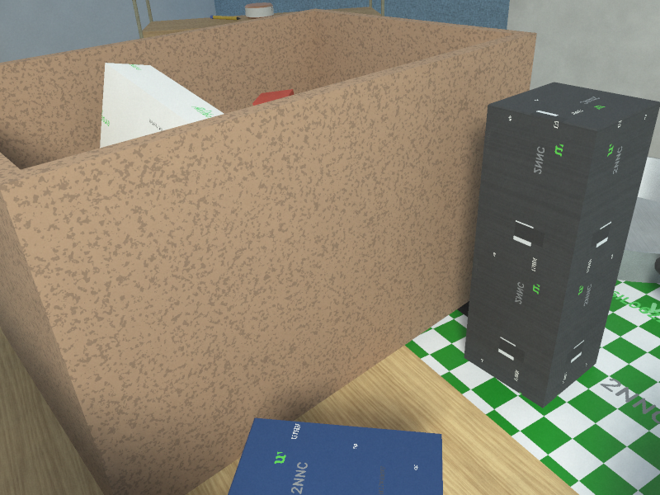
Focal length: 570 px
Depth estimate for the point at [342, 269], please.
374 mm
In this picture, how far from the camera is the point at [35, 186]?
227 mm
How far away does the box at pixel [553, 231] sit from the point where this was shot?
339 mm
Tell me the depth offset from the point at [407, 214] to the point at [73, 124].
67 mm
Where along the depth axis is the point at [332, 288], counting from the camera?
374 mm
Give the depth of the point at [624, 239] relative to the camera.
375 mm
Report the depth value at the point at [127, 327].
279 mm
